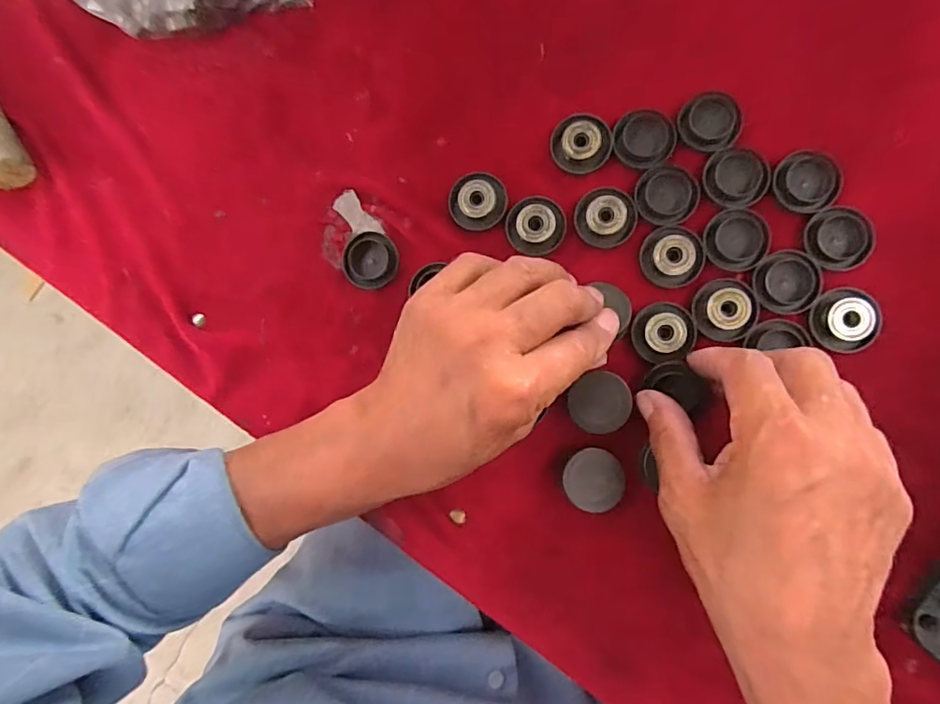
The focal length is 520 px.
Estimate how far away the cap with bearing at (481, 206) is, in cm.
29.7
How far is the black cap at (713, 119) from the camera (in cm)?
28.2
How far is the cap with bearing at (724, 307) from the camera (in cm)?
27.5
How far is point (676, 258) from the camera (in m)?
0.278
